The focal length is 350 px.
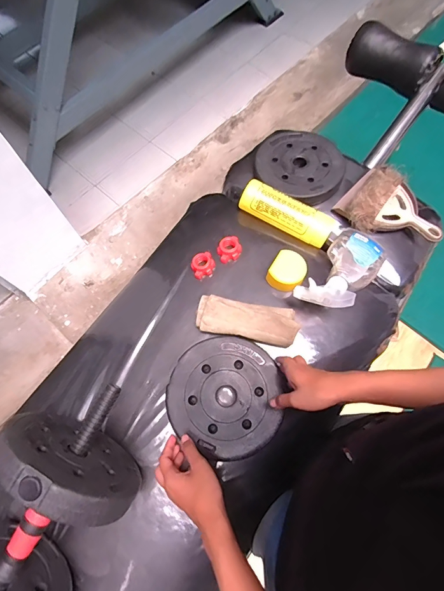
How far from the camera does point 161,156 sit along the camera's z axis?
73.47 inches

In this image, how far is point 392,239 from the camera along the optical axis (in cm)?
69.4

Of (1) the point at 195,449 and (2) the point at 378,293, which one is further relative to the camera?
(2) the point at 378,293

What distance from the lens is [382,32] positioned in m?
0.95

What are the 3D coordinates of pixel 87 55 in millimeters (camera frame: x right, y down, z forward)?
(-752, -1342, 1984)

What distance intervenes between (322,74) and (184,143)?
74.0 cm

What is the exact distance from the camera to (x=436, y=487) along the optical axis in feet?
0.69

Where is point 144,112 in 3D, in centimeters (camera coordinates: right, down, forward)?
(-43.6, -102.4, 198.7)

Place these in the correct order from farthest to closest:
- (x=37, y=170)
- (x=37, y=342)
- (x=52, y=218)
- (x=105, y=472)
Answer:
(x=37, y=170), (x=37, y=342), (x=52, y=218), (x=105, y=472)

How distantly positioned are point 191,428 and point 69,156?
178.0cm

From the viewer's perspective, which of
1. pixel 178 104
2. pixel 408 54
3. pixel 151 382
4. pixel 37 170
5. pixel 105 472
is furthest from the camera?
pixel 178 104

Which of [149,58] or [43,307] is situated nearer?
[43,307]

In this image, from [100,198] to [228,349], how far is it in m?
1.47

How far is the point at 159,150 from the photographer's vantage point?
6.137 ft

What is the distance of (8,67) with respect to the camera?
1.53 metres

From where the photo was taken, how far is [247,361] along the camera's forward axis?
0.56 meters

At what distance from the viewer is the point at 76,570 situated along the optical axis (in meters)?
0.52

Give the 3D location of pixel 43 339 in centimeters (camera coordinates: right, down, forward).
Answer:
(-63.5, 15.7, 126.3)

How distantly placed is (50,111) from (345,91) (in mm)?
1296

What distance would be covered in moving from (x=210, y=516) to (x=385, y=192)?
0.62 m

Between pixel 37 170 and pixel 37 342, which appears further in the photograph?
pixel 37 170

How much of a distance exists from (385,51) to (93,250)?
111.8cm

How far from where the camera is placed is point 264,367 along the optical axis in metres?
0.55
